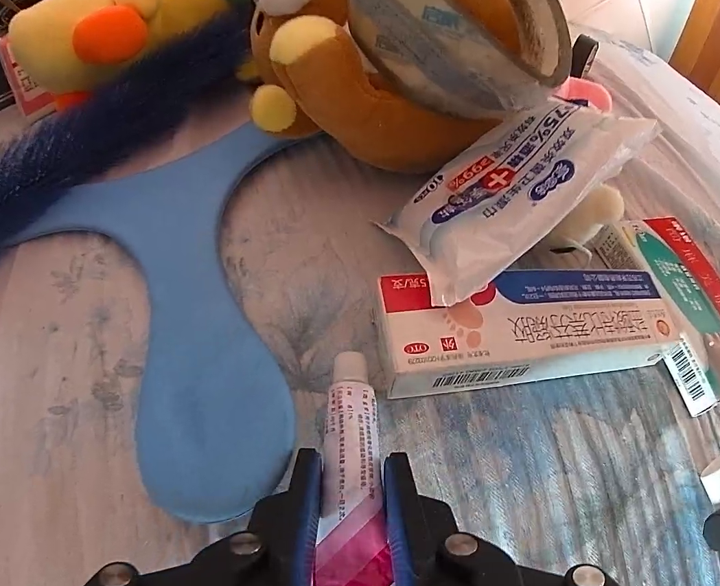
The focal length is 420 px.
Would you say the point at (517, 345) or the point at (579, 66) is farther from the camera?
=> The point at (579, 66).
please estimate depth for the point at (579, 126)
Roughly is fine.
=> About 14 cm.
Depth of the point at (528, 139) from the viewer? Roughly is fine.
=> About 15 cm.
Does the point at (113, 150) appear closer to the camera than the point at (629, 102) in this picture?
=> Yes.
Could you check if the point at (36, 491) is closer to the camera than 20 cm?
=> Yes.
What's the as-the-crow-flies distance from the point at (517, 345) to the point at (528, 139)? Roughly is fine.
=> About 8 cm.
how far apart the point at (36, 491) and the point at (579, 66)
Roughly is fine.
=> About 50 cm.
